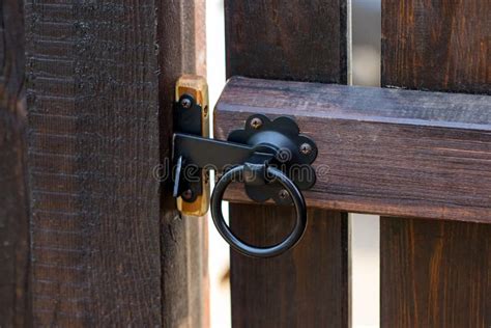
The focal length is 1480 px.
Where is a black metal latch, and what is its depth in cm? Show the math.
Position in the image: (246, 164)
Endpoints: (175, 133), (304, 201)
Size in pixels = √((304 - 175)² + (201 - 133)²) = 146 px
True size ≈ 11.3 cm
Depth = focal length · true size / size in pixels = 1480 · 11.3 / 146 = 114.5 cm
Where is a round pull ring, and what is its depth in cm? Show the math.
Position in the image: (236, 240)
Endpoints: (211, 198), (305, 229)
Size in pixels = √((305 - 211)² + (229 - 198)²) = 99 px
True size ≈ 7.5 cm
Depth = focal length · true size / size in pixels = 1480 · 7.5 / 99 = 112.1 cm
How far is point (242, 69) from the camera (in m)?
1.18
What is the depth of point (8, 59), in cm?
128.9
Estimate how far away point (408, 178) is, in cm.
111.9
